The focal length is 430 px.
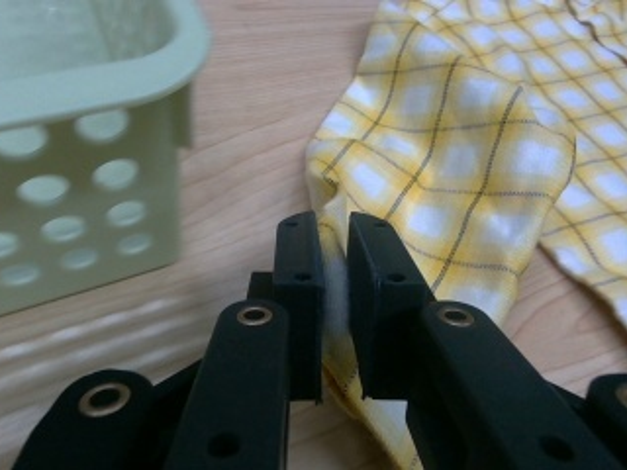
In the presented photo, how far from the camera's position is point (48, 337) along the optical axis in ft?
0.405

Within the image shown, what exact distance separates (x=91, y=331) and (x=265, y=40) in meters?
0.172

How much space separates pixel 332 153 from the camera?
0.579ft

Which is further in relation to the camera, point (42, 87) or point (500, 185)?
point (500, 185)

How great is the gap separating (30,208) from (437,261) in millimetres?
131

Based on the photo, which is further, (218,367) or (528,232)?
(528,232)

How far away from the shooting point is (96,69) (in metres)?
0.070

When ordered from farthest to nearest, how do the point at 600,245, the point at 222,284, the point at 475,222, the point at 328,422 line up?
the point at 600,245
the point at 475,222
the point at 222,284
the point at 328,422

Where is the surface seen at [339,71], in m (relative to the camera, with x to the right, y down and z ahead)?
(0.013, -0.085, 0.223)

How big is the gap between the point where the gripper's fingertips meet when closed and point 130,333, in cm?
6.7

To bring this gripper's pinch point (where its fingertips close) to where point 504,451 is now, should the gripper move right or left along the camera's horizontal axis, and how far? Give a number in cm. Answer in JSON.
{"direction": "right", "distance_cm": 1.7}

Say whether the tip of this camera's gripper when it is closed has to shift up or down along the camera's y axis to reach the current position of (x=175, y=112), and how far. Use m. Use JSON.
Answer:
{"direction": "up", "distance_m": 0.034}

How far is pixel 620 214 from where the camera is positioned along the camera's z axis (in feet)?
0.663

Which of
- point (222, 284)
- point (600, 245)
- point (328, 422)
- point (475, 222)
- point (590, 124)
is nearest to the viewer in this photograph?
point (328, 422)

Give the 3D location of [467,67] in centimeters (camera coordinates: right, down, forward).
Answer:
(6.8, -7.5, 19.2)

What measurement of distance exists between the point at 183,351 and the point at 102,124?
0.248 ft

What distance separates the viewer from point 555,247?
183 millimetres

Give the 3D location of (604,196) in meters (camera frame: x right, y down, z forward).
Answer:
(0.137, -0.018, 0.207)

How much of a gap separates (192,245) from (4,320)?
2.41 inches

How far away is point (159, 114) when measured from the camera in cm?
8.6

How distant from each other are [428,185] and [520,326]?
0.215ft

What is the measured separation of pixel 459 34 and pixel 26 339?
26.1 cm

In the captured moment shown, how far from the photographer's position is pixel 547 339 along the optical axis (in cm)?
15.9

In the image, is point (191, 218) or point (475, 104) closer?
point (191, 218)

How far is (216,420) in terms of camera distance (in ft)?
0.167

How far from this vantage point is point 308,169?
6.80 inches

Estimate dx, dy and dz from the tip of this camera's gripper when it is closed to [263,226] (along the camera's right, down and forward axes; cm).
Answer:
(-2.3, -1.1, 4.7)
